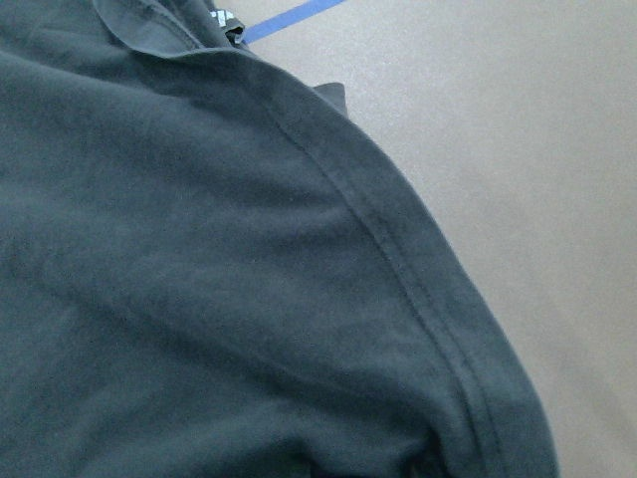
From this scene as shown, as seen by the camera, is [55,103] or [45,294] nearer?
[45,294]

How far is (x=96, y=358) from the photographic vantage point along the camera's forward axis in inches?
6.88

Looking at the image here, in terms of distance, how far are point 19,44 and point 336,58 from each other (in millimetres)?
170

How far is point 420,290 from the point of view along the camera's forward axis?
0.160 meters

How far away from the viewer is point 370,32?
23.2 cm

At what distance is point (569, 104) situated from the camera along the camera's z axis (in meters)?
0.200

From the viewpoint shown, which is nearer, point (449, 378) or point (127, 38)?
point (449, 378)

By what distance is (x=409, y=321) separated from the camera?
0.157 m

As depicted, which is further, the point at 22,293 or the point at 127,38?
the point at 127,38

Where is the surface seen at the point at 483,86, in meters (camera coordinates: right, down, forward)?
(0.075, -0.069, 0.210)

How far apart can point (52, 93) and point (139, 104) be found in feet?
0.159

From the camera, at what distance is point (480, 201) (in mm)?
190

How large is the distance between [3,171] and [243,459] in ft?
0.568

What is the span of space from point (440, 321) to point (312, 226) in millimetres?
58

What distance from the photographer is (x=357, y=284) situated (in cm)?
16.6

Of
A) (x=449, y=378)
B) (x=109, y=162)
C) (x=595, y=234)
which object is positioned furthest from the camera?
(x=109, y=162)

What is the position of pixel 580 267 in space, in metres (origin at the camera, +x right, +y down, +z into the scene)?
(0.099, 0.011, 0.174)

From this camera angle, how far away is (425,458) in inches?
5.83

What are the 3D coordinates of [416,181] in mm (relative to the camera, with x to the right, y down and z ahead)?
(42, -24, 198)

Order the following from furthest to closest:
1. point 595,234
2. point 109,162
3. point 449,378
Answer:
point 109,162, point 595,234, point 449,378

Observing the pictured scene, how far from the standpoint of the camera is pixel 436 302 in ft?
0.516

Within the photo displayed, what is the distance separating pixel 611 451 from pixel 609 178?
0.102m

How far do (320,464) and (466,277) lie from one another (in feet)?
0.259
